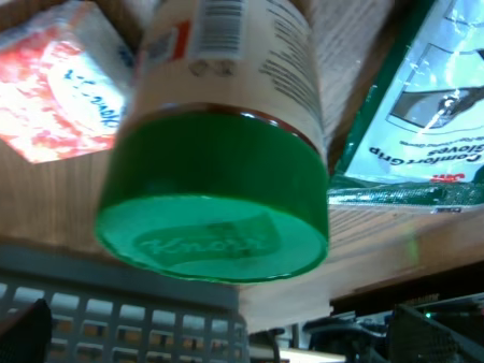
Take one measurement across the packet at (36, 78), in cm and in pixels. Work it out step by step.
Physical size ≈ 5.8 cm
Edge pixels: (12, 29), (75, 155)
Size in pixels = √((75 - 12)² + (155 - 29)²) = 141 px
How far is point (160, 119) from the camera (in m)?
0.087
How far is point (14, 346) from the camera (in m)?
0.078
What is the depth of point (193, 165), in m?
0.078
